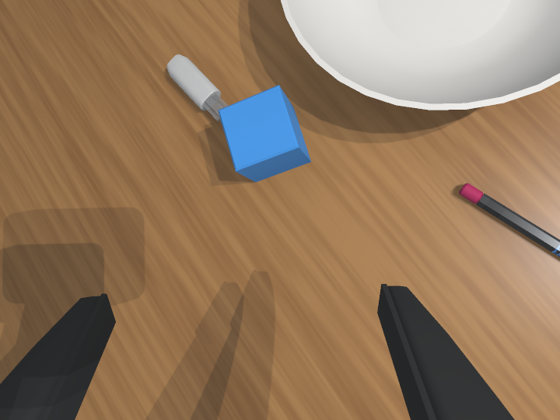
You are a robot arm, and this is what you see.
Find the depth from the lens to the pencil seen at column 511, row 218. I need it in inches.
8.3 in
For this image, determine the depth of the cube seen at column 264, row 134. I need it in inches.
8.6 in
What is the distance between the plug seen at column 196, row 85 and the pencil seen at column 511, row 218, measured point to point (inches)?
7.9 in
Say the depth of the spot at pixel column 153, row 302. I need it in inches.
10.5 in
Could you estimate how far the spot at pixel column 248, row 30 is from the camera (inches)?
10.6 in
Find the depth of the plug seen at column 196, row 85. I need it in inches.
10.3 in
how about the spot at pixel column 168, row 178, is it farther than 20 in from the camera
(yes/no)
no
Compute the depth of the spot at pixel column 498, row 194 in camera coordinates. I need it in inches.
8.7 in
